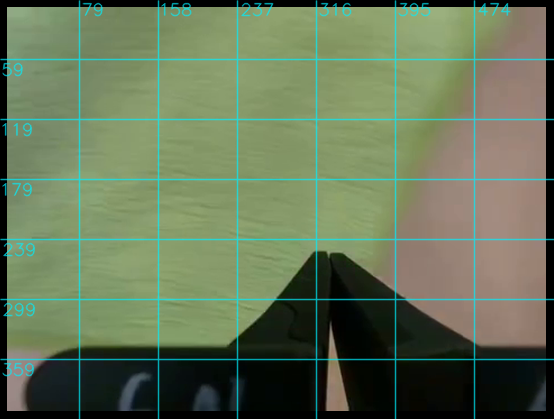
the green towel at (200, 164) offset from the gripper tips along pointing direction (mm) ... 32
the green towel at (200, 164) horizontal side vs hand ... left
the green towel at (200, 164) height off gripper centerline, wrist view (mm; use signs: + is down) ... -24
